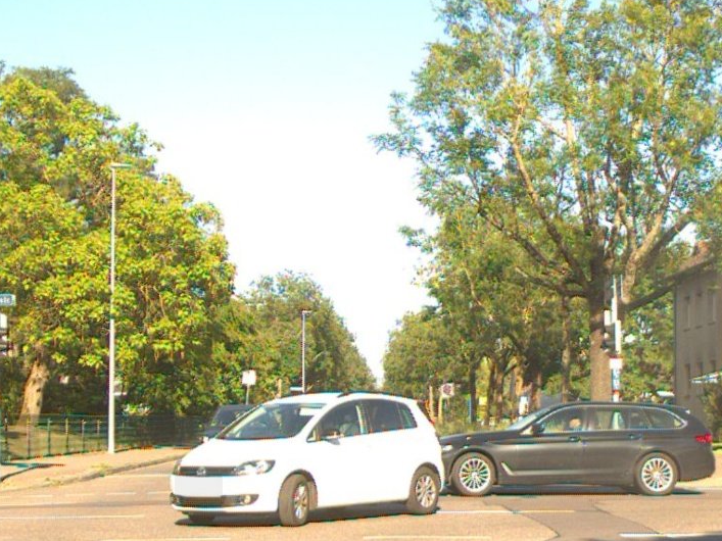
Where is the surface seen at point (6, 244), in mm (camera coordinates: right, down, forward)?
(-12173, -827, 57517)

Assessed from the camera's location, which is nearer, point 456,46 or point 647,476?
point 647,476

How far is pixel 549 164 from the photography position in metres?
40.7

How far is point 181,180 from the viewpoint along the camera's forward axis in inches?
2453

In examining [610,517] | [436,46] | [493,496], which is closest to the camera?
[610,517]

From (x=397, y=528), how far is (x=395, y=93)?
20.6m

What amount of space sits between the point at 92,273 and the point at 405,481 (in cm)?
3166

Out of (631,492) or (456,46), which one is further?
(456,46)

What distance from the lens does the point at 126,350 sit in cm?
5242

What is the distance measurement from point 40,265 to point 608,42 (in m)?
22.9

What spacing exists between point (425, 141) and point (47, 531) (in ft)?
67.9

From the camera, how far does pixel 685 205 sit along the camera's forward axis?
1427 inches

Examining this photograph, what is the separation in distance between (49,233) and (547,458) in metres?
28.4

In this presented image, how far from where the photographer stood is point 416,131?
128 feet

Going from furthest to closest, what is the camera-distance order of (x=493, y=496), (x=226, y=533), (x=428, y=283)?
(x=428, y=283), (x=493, y=496), (x=226, y=533)

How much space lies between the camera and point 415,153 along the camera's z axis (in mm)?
39413

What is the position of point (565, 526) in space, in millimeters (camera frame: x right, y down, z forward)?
(2446, 2927, 19569)

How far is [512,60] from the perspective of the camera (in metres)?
36.1

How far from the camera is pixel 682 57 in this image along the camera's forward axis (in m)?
34.0

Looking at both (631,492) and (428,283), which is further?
(428,283)

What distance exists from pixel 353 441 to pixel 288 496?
4.55ft

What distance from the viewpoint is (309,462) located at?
2025cm

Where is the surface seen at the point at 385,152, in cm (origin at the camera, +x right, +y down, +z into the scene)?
(58, -264, 3909)
